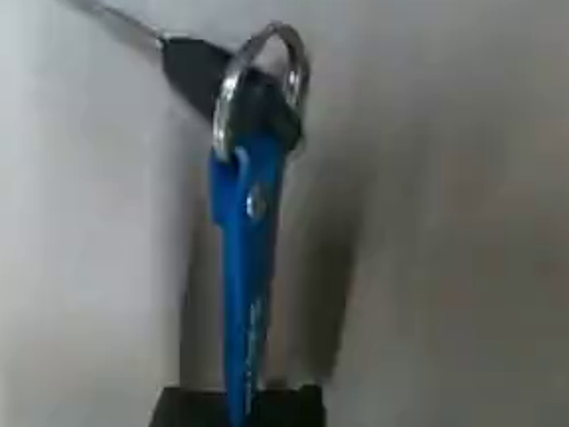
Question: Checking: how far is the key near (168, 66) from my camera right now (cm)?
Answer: 16.2 cm

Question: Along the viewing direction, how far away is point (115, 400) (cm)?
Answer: 18.4 cm

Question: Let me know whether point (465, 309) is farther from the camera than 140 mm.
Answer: yep

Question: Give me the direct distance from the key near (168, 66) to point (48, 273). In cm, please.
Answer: 5.7 cm

